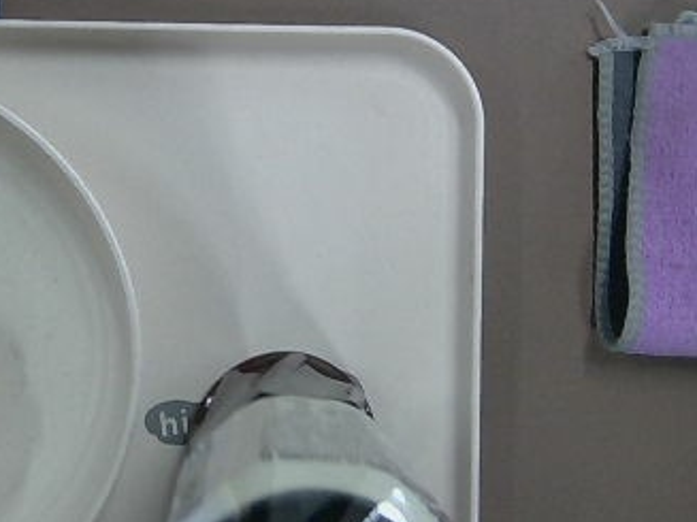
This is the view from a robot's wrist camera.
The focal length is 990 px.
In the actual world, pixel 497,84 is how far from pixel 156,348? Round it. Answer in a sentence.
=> The Euclidean distance from pixel 497,84 to pixel 156,348 measures 16 cm.
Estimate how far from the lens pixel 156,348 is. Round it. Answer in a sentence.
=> The estimated depth of pixel 156,348 from the camera is 35 cm.
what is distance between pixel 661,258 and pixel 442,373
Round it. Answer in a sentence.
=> The 3D distance between pixel 661,258 and pixel 442,373 comes to 9 cm.
